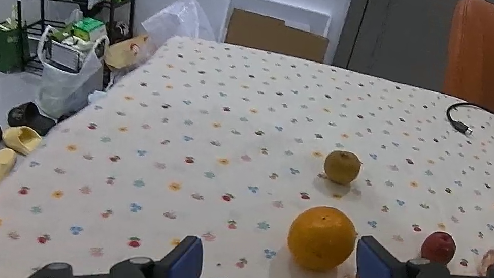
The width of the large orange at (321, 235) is 4 cm.
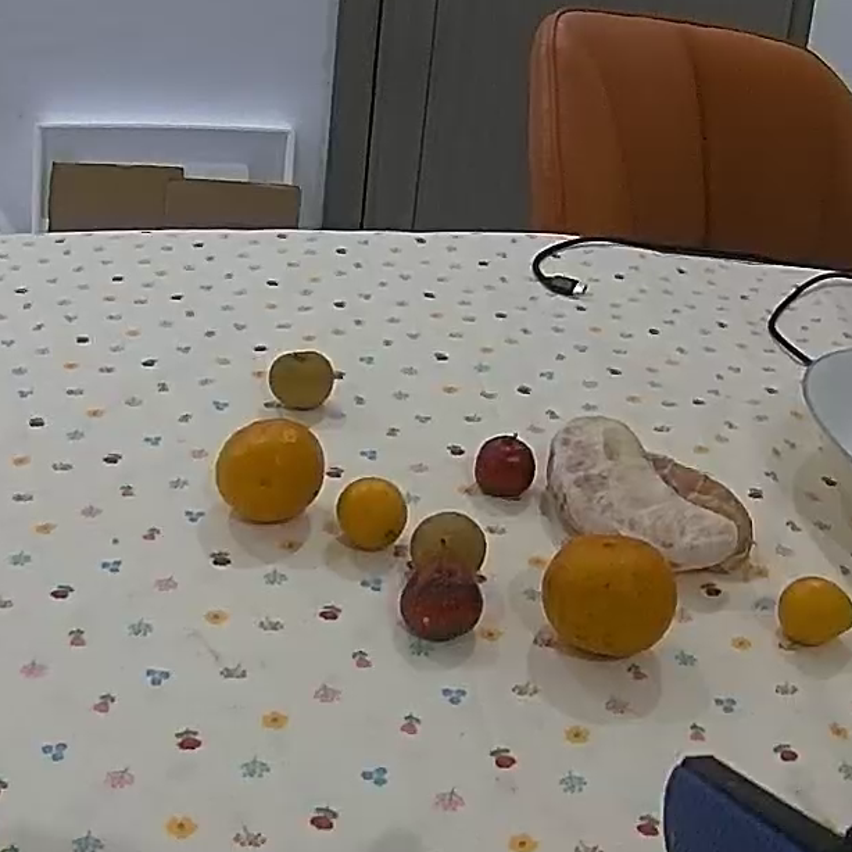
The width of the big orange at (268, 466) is 4 cm.
